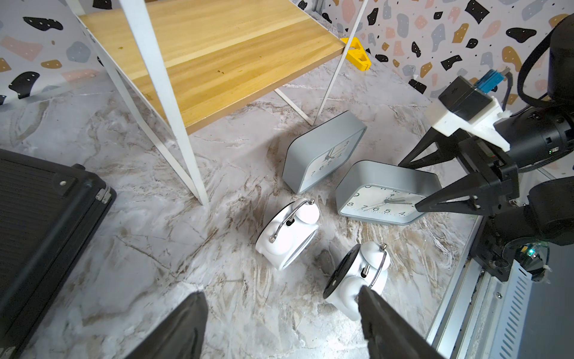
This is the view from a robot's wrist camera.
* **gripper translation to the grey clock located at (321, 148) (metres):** right by 0.055, up by 0.002 and forward by 0.221
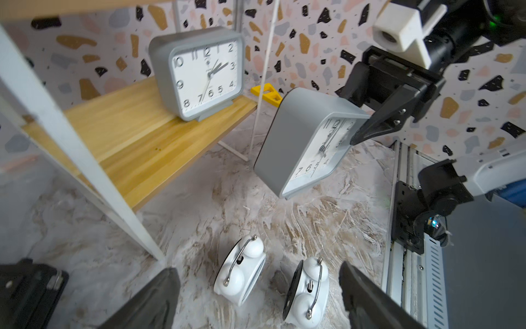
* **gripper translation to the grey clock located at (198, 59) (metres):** left by 0.085, up by 0.102 and forward by 0.230
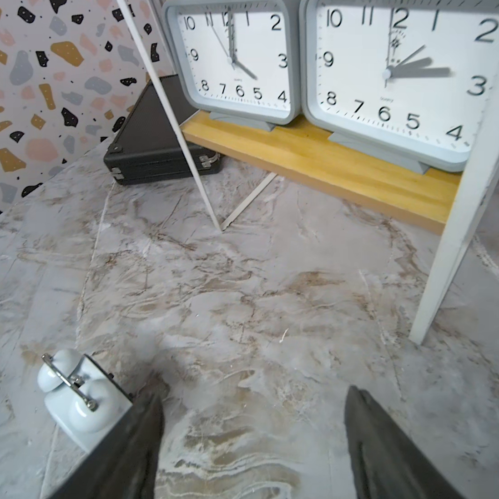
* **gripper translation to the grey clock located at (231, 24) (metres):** left by 0.023, up by 0.120 and forward by 0.255
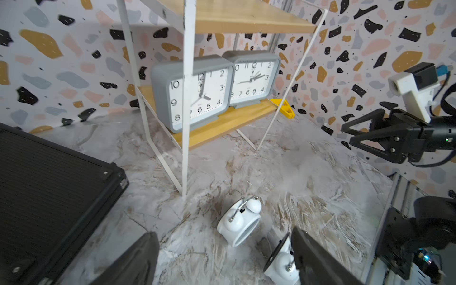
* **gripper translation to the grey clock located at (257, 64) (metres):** right by 0.069, up by 0.083 and forward by 0.317
